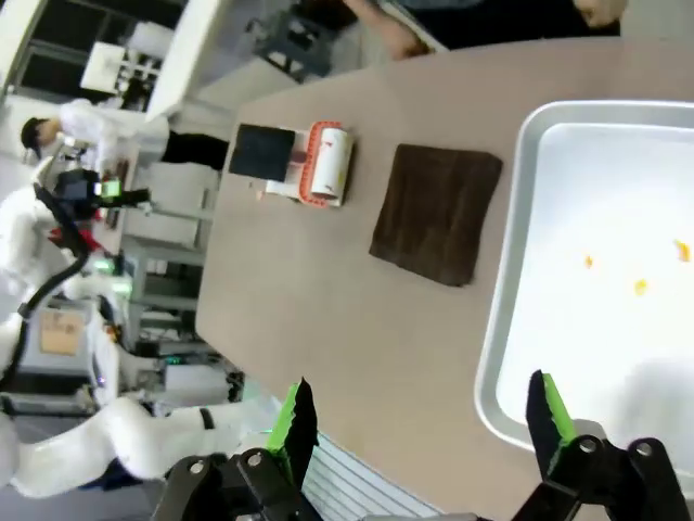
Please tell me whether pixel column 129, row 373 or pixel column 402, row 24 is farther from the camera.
Pixel column 129, row 373 is further.
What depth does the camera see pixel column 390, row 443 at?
About 483 mm.
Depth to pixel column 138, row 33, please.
3478 mm, roughly.
